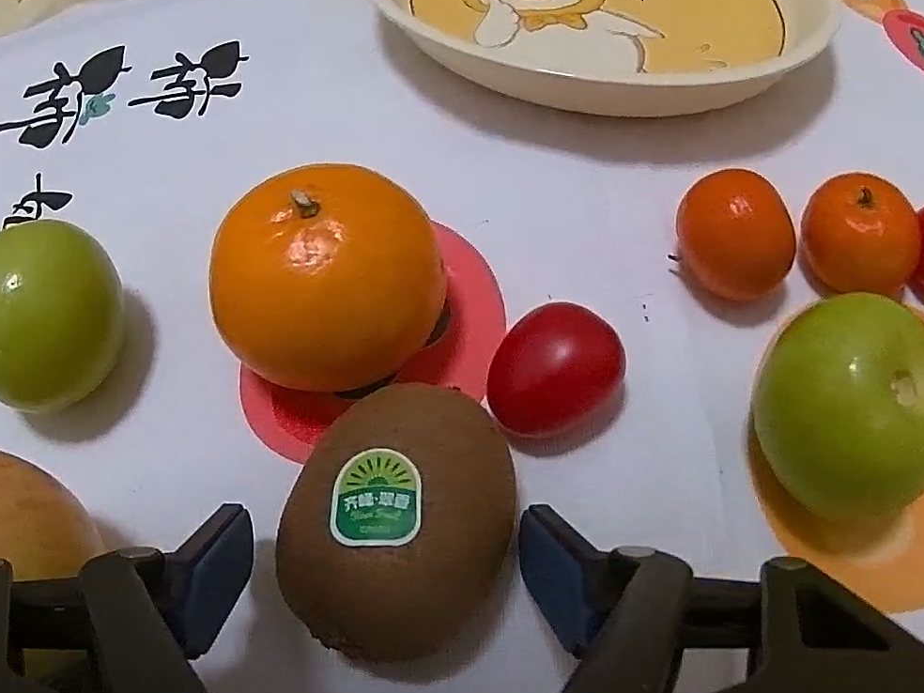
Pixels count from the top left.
Turning the image 90 degrees clockwise, in which half would the green apple land, bottom or top?
(A) bottom
(B) top
B
If the image were rotated by 180 degrees, would the red tomato located at [552, 367] lie to the left or right of the green apple?
(A) right
(B) left
B
With image rows numbered from the top starting at zero, is the row number of the red tomato located at [552, 367] smaller than that of the brown kiwi?
(A) yes
(B) no
A
Picture a shutter sliding up over the image from the bottom. Which gets covered first: the brown kiwi or the red tomato located at [552, 367]?
(A) the red tomato
(B) the brown kiwi
B
In the camera image, the red tomato located at [552, 367] is absent from which side of the brown kiwi: right or left?
(A) left
(B) right
A
